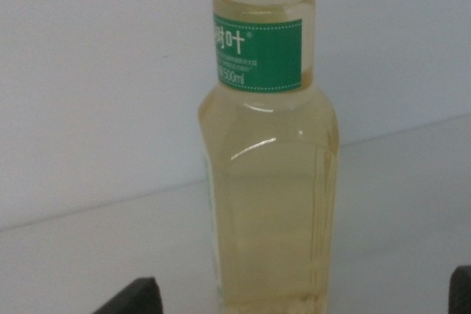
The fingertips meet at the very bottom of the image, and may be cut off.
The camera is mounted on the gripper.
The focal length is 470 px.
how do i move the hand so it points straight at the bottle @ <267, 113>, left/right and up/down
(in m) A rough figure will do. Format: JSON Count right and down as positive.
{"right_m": -0.02, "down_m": -0.03}

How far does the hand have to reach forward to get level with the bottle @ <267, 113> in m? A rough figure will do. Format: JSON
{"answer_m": 0.11}

